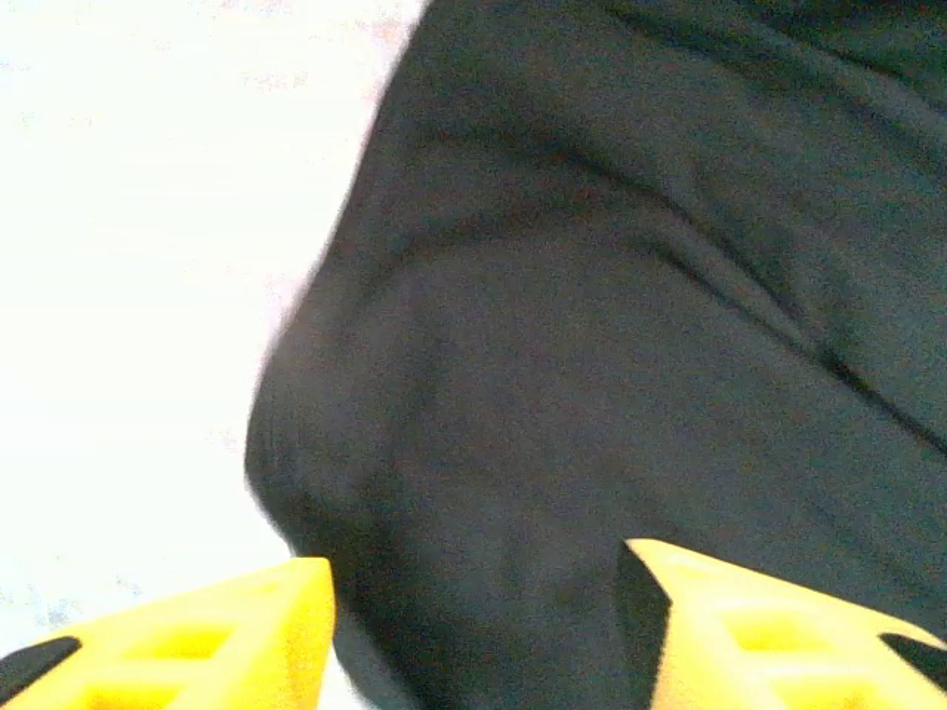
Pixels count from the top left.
[request] If the end effector wanted to touch the black cloth located at 592,327, how should it shift along each of its own axes?
[reply] right: 0.035 m, up: 0.004 m, forward: 0.093 m
